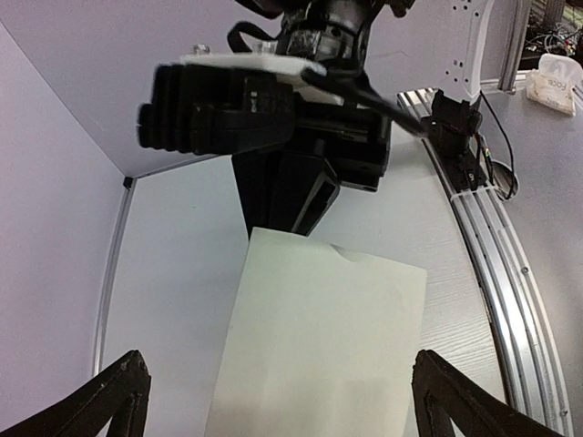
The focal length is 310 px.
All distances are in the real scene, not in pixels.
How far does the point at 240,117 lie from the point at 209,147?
0.037 feet

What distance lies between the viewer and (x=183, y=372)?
1.517 feet

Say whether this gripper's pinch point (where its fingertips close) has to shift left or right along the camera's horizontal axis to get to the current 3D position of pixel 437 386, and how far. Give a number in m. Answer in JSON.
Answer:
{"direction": "right", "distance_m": 0.047}

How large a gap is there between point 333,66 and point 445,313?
41.4 cm

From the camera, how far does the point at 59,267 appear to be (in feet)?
1.682

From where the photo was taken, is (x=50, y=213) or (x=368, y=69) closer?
(x=50, y=213)

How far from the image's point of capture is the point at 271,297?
130 mm

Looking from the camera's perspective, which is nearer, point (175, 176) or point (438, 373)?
point (438, 373)

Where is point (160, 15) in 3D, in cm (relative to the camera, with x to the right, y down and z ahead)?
(-22.8, -36.9, 46.8)

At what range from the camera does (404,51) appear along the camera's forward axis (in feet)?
1.846

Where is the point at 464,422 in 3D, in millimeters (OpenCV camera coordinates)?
(47, 55, 59)

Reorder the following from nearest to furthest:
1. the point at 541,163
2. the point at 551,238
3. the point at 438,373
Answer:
the point at 438,373
the point at 551,238
the point at 541,163

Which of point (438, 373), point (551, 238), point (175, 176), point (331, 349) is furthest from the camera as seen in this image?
point (175, 176)

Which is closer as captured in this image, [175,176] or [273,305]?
[273,305]

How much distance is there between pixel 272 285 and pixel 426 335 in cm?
37.9

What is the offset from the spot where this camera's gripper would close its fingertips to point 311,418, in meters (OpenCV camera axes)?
(0.012, 0.033, 0.018)

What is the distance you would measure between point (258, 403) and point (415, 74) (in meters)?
0.705

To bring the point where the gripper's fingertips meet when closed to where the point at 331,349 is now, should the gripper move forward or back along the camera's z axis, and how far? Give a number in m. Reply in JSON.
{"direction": "forward", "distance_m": 0.030}

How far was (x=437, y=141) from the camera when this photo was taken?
1.827ft

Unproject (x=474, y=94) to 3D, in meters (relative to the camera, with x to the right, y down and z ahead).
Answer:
(0.301, -0.189, 0.402)

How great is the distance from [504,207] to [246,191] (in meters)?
0.520

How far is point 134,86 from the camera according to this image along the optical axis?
58.8cm

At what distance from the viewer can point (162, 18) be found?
473mm

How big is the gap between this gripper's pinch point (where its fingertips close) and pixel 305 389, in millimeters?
32

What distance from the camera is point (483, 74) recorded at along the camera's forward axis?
0.615m

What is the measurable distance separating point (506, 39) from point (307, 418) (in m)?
0.829

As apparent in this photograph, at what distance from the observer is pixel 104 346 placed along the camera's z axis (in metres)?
0.523
